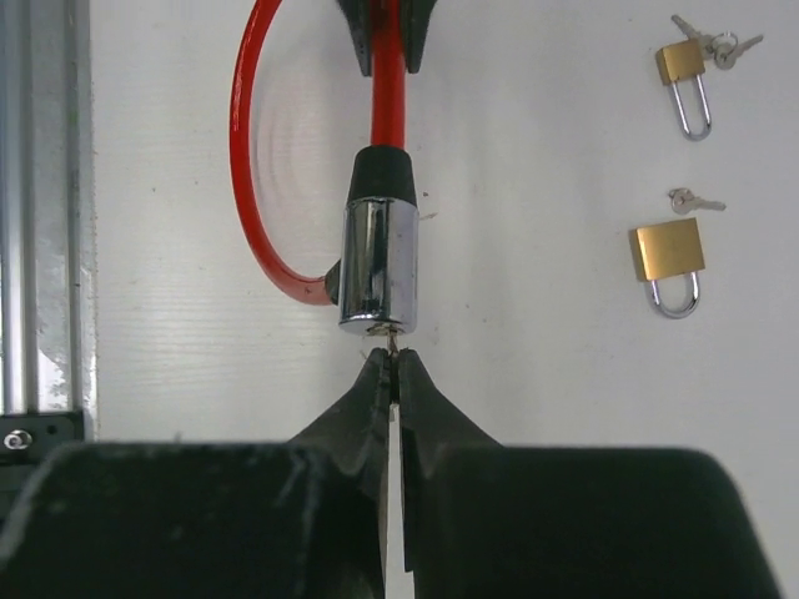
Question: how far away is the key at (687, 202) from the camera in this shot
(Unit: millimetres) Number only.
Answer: 367

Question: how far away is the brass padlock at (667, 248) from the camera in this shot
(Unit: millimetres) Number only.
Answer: 352

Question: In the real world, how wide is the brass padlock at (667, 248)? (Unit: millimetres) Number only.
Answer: 50

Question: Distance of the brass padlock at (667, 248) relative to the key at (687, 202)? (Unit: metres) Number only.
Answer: 0.047

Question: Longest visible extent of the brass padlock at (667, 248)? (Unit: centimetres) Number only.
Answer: 7.2

